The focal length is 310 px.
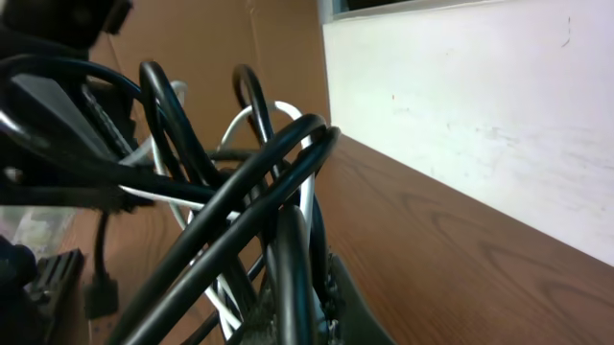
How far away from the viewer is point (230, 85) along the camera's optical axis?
957 mm

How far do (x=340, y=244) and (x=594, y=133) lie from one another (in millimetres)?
392

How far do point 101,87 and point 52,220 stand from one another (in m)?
0.963

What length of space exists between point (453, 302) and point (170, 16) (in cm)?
91.5

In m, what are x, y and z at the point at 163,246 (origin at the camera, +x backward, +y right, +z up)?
(-0.602, -0.273, -0.147)

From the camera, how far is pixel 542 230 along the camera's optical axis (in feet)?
1.667

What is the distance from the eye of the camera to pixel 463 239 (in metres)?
0.518

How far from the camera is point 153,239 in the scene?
0.630 metres

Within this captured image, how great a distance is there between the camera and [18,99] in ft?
0.442

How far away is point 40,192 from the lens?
14.8 centimetres

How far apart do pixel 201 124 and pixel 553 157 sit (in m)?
0.860

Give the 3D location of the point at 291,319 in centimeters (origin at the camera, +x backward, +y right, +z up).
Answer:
(-6.1, -0.3, -2.9)

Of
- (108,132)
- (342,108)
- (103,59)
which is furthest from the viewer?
(342,108)

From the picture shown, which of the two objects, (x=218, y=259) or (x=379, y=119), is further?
(x=379, y=119)

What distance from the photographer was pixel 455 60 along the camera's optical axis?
578mm

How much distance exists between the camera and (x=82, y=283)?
0.535 m

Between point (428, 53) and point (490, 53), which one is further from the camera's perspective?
point (428, 53)

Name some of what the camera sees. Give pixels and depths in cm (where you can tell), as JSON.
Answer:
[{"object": "white cable", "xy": [306, 184]}, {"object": "pale wall", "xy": [480, 96], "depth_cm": 54.8}]
